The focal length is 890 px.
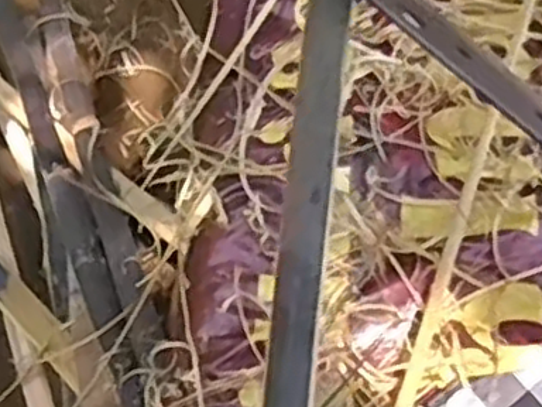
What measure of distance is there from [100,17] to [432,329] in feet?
2.691

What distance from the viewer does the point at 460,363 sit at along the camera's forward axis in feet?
2.109

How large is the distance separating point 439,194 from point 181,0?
719mm

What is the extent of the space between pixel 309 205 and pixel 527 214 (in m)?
0.307

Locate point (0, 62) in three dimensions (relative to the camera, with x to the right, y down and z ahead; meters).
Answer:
(-0.378, -0.196, 1.233)

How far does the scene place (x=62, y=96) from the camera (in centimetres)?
111.8

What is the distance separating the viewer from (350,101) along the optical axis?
0.740 m

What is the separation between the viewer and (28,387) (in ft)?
3.043

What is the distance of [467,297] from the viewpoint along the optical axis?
661 millimetres

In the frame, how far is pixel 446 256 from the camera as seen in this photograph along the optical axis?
2.154ft

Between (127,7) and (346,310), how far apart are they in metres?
0.785

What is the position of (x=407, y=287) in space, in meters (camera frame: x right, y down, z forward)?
(0.101, 0.063, 0.670)

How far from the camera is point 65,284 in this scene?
0.967m

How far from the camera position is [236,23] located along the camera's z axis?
78.6 cm

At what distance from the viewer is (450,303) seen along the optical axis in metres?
0.661

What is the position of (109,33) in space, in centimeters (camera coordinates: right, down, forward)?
(-23.4, -24.6, 128.2)
